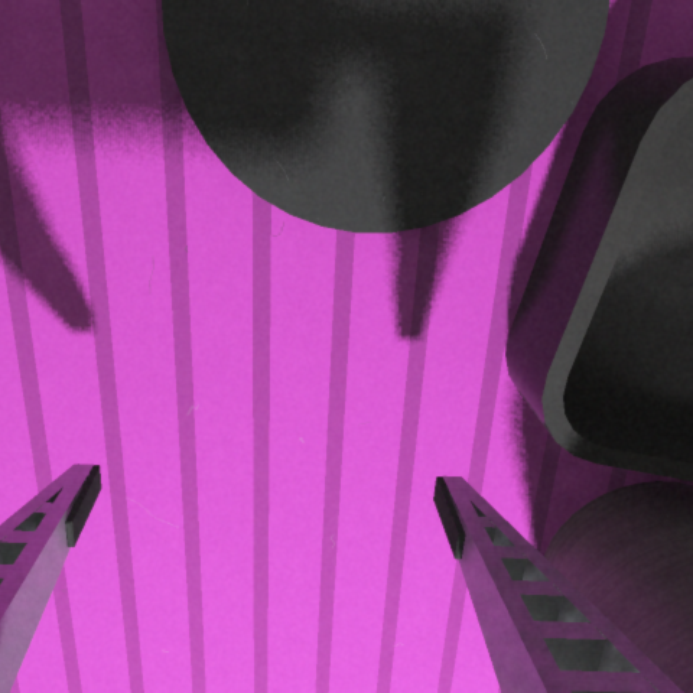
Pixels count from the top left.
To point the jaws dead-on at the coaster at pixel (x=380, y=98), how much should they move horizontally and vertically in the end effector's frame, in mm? 24 millimetres right; 77 millimetres up.
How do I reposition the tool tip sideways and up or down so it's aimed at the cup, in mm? 90 millimetres right; 24 millimetres down.
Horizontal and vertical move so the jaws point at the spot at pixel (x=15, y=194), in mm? 58 millimetres left; 56 millimetres up.
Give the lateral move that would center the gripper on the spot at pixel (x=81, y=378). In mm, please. 49 millimetres left.
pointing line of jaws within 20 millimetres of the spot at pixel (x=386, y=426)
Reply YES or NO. NO.
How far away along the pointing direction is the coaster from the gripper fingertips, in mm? 29 millimetres.
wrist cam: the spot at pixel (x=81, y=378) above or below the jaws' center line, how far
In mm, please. 9 millimetres up.
